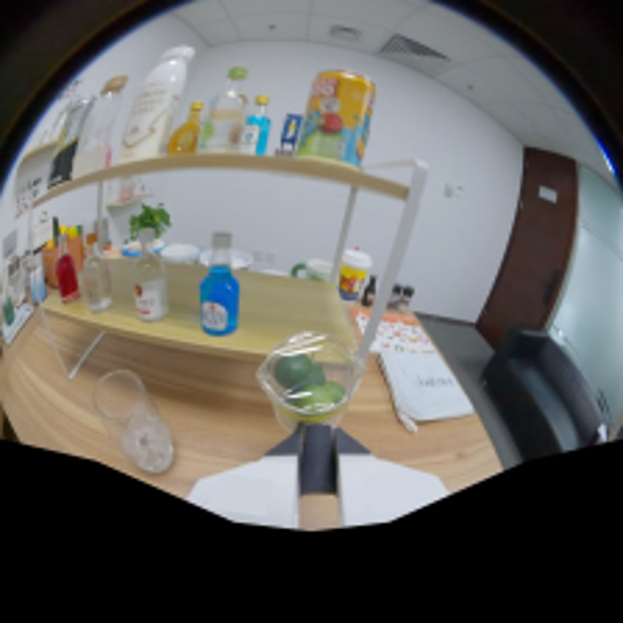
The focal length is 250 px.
Q: Compared with the counter at (209,418), is pixel (279,262) farther from the camera? Reply YES or NO.
A: YES
Q: i need the depth for pixel (248,304)
(in cm)
A: 29.6
Q: Identify whichever of pixel (507,396) and pixel (376,182) lies farther from the camera.
A: pixel (507,396)
Q: For this image, determine the depth of pixel (426,273). (in cm)
A: 220.9
